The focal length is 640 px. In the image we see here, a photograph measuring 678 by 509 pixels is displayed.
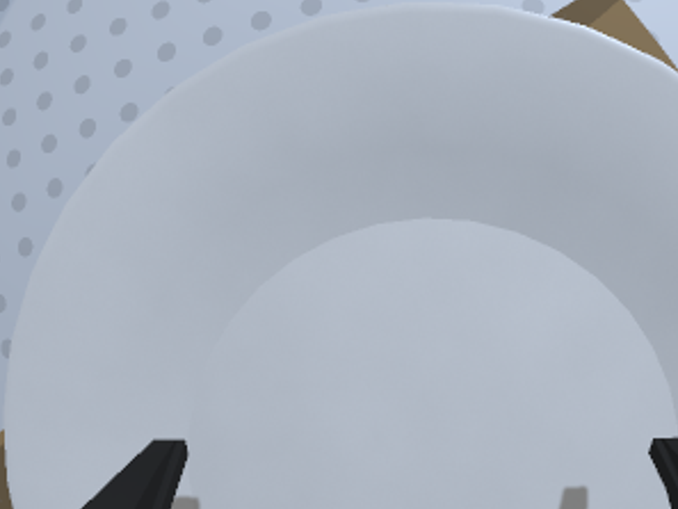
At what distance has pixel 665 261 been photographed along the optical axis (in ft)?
0.481

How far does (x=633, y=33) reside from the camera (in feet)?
0.523

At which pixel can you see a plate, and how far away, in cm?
[434, 411], 16.0 cm

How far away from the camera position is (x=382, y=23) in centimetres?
14.8

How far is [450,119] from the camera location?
0.506 ft

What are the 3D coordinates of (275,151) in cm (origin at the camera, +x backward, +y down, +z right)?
(-16.1, -2.6, -1.6)

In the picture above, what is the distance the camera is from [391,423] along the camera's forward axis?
162mm

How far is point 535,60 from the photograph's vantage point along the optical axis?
0.144 meters

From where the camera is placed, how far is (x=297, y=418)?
167mm

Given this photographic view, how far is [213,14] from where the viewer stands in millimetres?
182
